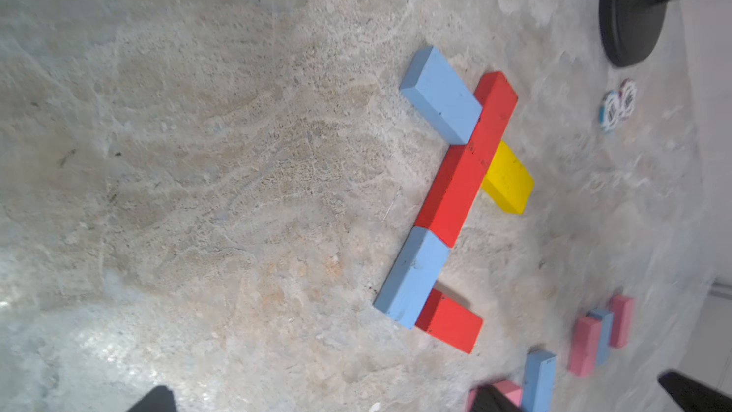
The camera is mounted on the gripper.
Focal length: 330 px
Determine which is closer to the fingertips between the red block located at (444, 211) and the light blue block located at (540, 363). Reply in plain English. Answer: That's the red block.
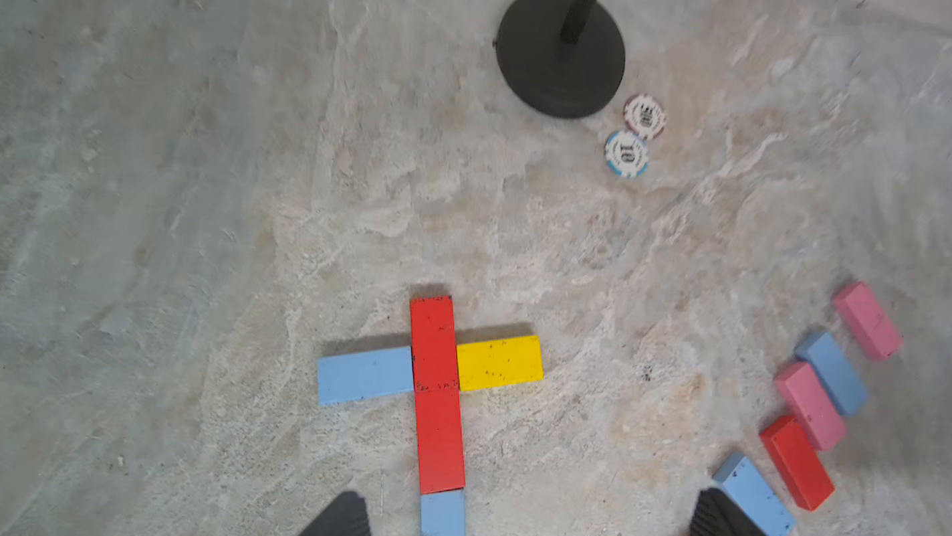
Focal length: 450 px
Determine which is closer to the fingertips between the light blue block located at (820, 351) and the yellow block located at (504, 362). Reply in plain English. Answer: That's the yellow block.
